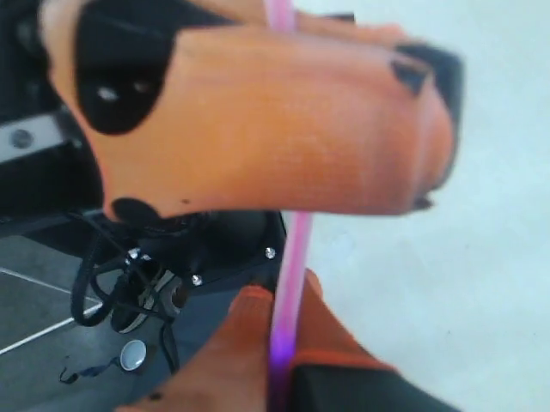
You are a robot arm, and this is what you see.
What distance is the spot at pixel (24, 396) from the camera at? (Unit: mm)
Around 1370 mm.
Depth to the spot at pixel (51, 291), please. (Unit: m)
That's 1.64 m.
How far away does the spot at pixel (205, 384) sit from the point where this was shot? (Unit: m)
About 0.07 m.
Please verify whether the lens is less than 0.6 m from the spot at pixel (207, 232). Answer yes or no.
Yes
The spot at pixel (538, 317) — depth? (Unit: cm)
It's roughly 31 cm from the lens.
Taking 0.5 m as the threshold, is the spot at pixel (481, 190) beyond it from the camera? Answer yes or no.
No
